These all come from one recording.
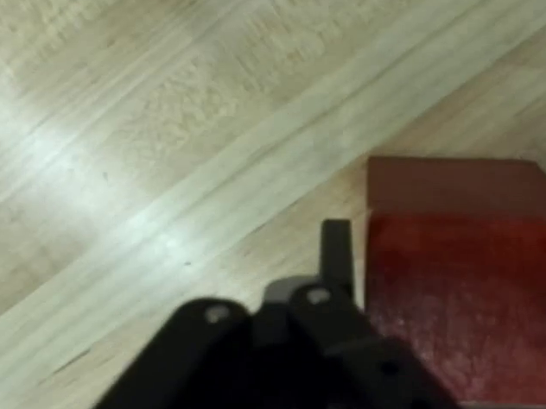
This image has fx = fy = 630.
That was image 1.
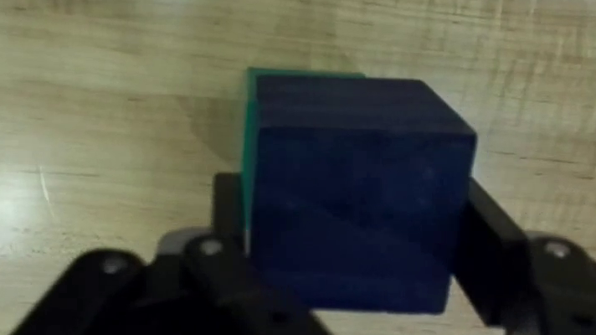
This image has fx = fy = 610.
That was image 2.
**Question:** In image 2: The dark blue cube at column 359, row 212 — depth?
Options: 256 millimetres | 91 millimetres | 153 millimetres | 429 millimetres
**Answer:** 153 millimetres

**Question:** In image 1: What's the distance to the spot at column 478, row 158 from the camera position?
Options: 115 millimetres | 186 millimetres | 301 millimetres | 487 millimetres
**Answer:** 186 millimetres

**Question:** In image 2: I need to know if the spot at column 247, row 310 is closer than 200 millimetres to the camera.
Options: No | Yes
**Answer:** Yes

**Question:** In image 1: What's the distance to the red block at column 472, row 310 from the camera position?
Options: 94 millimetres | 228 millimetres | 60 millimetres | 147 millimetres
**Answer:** 147 millimetres

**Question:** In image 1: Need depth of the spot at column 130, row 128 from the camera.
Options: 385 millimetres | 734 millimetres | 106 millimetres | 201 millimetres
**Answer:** 201 millimetres

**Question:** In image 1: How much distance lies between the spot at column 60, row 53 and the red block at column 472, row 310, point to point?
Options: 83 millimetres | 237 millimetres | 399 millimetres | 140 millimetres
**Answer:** 140 millimetres

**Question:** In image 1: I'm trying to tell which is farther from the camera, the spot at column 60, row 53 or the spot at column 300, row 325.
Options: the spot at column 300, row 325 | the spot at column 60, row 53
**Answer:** the spot at column 60, row 53

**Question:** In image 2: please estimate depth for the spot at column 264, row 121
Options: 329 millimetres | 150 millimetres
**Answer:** 150 millimetres

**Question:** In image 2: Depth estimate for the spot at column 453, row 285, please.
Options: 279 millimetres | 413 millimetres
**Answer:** 279 millimetres

